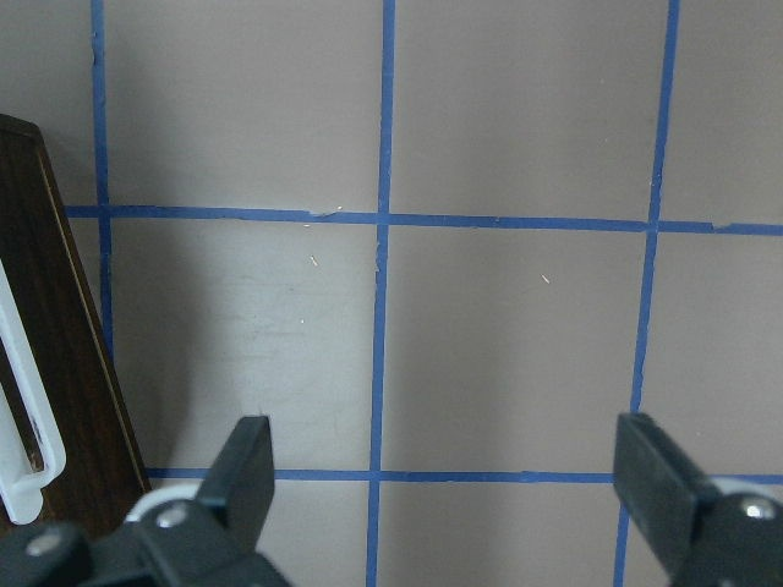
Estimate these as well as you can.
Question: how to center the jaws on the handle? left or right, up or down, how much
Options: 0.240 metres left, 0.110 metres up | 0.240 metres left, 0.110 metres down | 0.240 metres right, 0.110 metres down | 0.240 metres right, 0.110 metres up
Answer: 0.240 metres left, 0.110 metres down

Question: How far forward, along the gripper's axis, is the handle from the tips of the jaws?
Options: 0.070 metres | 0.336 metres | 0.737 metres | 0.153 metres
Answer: 0.153 metres

